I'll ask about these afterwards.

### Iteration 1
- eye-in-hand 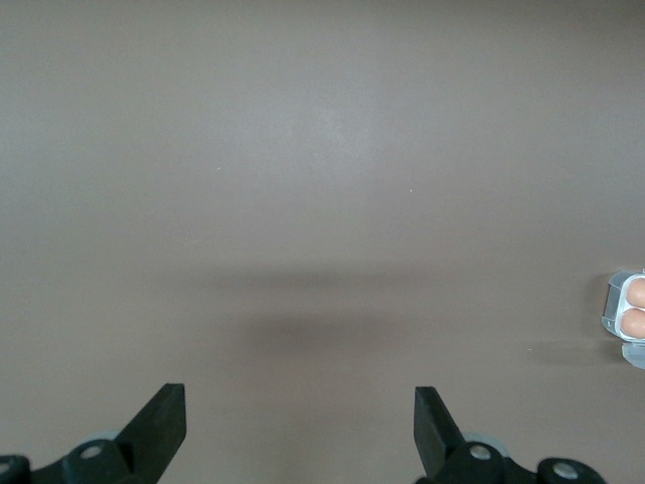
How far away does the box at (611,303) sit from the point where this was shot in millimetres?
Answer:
approx. 576 millimetres
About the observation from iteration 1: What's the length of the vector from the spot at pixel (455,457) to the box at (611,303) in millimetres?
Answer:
approx. 615 millimetres
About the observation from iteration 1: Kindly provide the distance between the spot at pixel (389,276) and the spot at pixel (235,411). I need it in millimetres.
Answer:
approx. 317 millimetres

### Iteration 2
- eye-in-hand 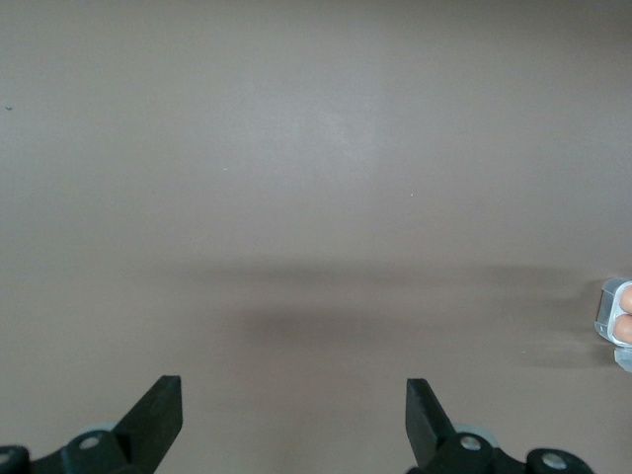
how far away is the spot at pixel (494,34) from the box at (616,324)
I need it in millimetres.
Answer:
approx. 459 millimetres
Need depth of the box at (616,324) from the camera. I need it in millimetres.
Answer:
approx. 563 millimetres
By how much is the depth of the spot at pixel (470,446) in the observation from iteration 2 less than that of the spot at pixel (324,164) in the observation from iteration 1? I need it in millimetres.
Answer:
448 millimetres
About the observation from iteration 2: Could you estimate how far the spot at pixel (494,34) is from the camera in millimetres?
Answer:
approx. 532 millimetres
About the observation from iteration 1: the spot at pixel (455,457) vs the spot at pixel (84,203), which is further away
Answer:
the spot at pixel (84,203)
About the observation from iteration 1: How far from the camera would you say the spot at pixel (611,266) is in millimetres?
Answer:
approx. 581 millimetres
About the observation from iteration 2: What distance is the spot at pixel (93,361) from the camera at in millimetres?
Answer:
approx. 589 millimetres
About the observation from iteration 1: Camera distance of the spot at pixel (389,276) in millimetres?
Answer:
approx. 576 millimetres
